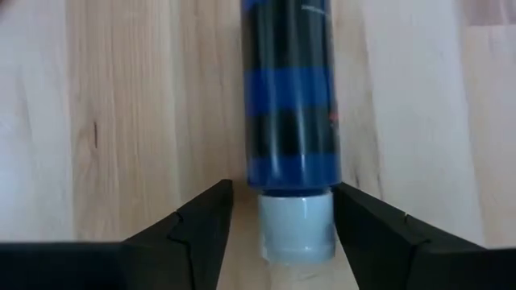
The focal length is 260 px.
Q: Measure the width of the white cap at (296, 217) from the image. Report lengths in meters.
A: My estimate is 0.024m.
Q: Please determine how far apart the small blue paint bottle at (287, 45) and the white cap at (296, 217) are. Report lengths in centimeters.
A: approx 5.4cm
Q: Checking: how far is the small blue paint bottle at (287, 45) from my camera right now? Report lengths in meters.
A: Somewhere near 0.082m.
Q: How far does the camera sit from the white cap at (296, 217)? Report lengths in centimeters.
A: 8.3cm.
